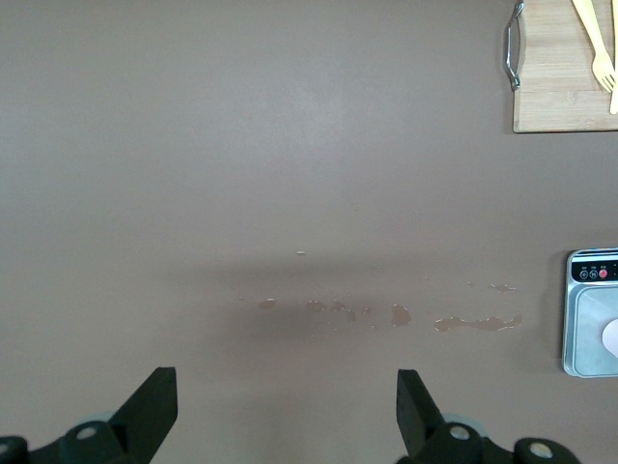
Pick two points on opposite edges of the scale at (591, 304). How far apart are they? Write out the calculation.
Physical size ~ 19.5 cm
Opposite edges: (590, 249), (590, 377)
Apparent size = 377 - 249 = 128 px
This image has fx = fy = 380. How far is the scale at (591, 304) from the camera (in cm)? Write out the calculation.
Distance = focal length * physical size / apparent size = 380 * 19.5 / 128 = 57.9 cm
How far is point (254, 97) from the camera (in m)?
0.536
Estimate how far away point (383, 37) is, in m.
0.527
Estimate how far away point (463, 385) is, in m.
0.603
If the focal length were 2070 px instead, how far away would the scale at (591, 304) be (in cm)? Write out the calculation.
Distance = focal length * physical size / apparent size = 2070 * 19.5 / 128 = 315.4 cm
